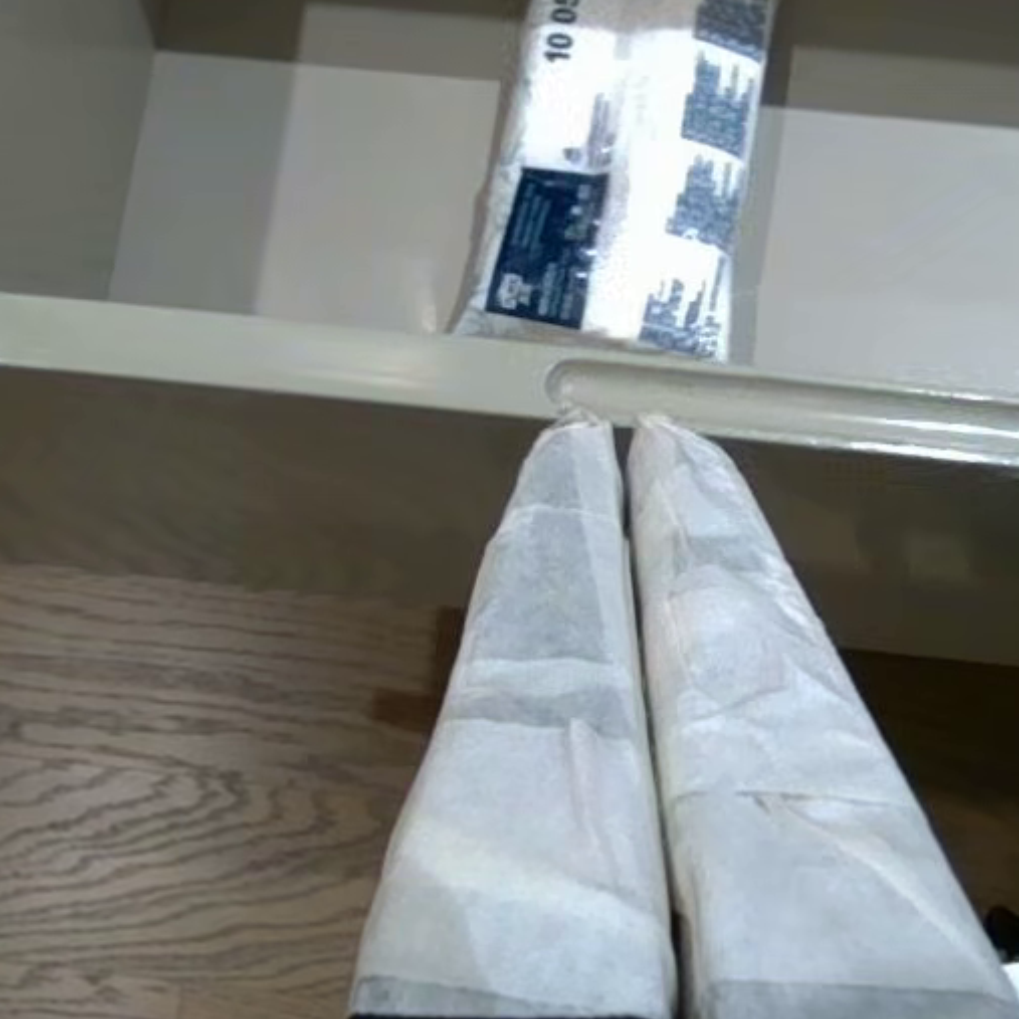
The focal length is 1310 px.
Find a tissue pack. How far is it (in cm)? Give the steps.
Pixel: (630, 131)
Endpoints: (503, 119), (754, 156)
Apparent size = sqrt((754 - 503)^2 + (156 - 119)^2) = 254 px
True size: about 10.2 cm
Depth = focal length * true size / apparent size = 1310 * 10.2 / 254 = 52.6 cm
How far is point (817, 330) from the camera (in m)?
0.53
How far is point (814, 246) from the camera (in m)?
0.54
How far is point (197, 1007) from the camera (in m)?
0.83
